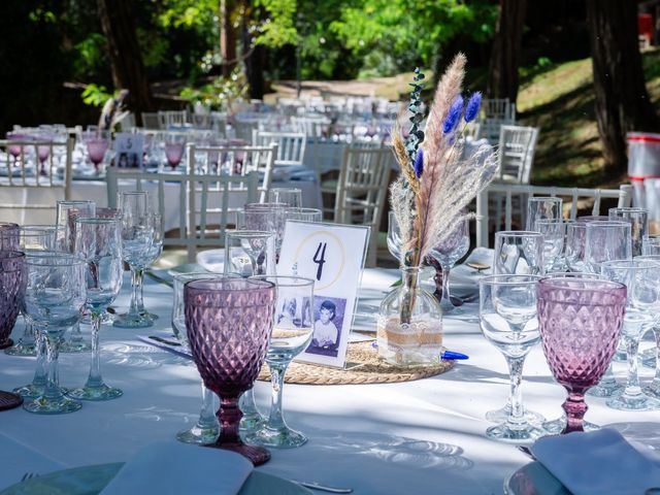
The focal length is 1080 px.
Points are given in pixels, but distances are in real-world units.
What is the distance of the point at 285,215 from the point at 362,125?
8231 mm

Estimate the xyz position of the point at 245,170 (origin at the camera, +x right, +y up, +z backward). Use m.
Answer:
(-0.42, 0.39, -5.46)

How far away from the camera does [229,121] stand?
33.8 ft

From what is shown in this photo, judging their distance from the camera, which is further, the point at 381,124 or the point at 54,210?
the point at 381,124

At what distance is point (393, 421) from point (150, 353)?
53 centimetres

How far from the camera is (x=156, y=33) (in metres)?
26.2

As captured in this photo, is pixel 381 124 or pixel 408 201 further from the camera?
pixel 381 124

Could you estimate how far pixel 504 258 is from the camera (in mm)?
1761

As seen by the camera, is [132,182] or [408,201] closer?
[408,201]

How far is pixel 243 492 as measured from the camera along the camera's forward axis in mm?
1095

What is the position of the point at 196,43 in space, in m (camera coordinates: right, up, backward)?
(-3.84, 5.86, -31.09)

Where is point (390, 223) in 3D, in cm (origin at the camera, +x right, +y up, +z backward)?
(12, 5, -214)

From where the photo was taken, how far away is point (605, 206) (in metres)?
10.7

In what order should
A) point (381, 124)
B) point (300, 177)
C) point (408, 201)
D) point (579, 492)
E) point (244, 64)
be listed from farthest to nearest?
point (244, 64) → point (381, 124) → point (300, 177) → point (408, 201) → point (579, 492)

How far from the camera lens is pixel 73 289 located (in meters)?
1.42

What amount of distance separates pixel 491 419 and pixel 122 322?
2.77 ft

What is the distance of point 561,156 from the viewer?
14.4 m

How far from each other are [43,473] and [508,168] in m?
11.2

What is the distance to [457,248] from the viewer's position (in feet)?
7.22

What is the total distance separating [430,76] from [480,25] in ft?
22.5

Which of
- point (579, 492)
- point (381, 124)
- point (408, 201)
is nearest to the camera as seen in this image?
point (579, 492)

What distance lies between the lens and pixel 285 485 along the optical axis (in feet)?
3.69

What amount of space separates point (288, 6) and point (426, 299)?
19.1 m
